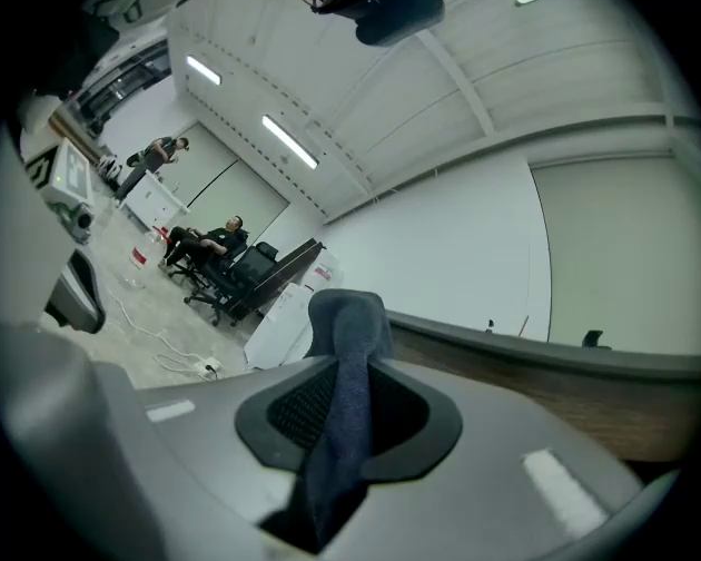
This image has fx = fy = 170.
Which has the lower depth value, the point at 403,277 or the point at 430,163?
Answer:
I'd say the point at 403,277.
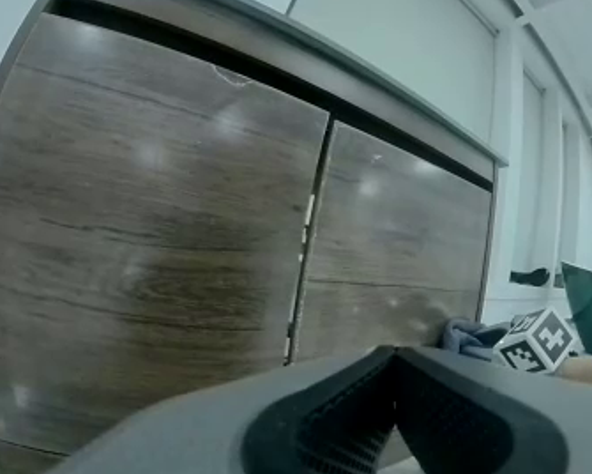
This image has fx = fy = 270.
Which has the lower depth value, the point at 576,213 or the point at 246,244?
Answer:
I'd say the point at 246,244.
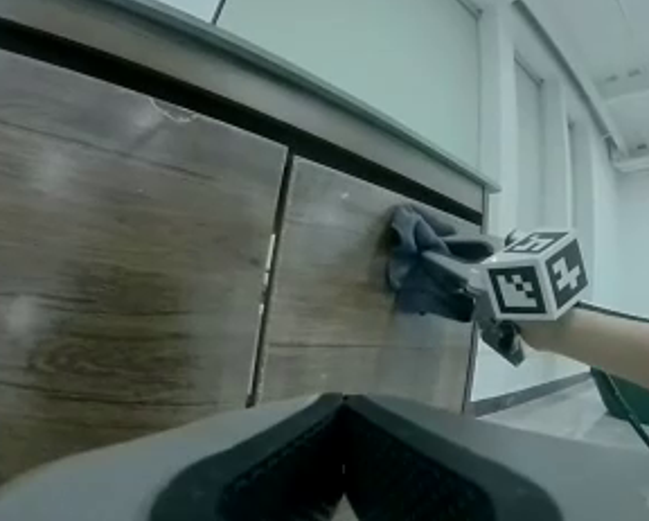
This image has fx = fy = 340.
Which has the lower depth value, the point at 122,246 or the point at 458,50?
Answer:
I'd say the point at 122,246.
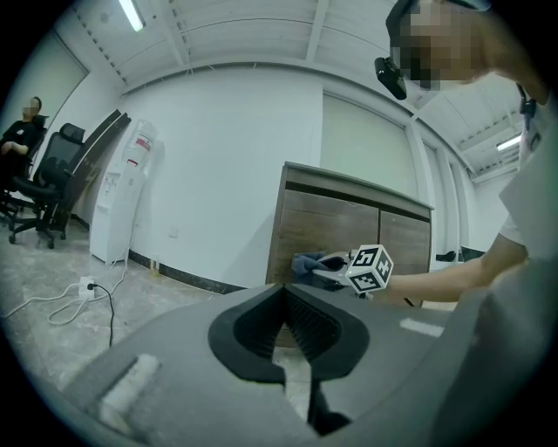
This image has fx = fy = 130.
Which has the lower depth value, the point at 330,139 or the point at 336,198?
Answer:
I'd say the point at 336,198.
